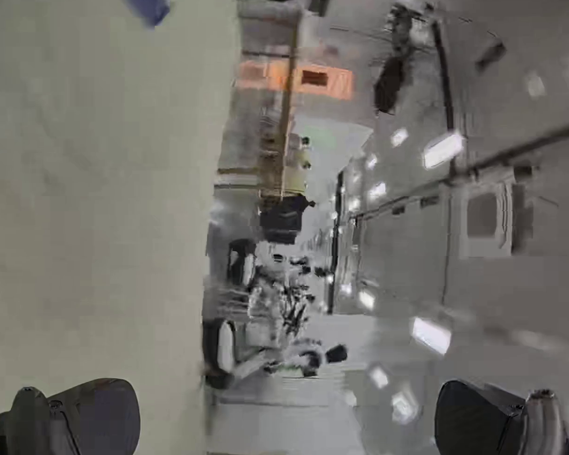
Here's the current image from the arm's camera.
**Question:** Distance of pixel [522, 298] from the lens? Give it in feet.
**Answer:** 8.6

**Question:** Distance of pixel [251, 136] from the lens? Give it in feet.
**Answer:** 18.3

**Question:** Distance of pixel [459, 65] from the lens? Give it in feet.
**Answer:** 13.8

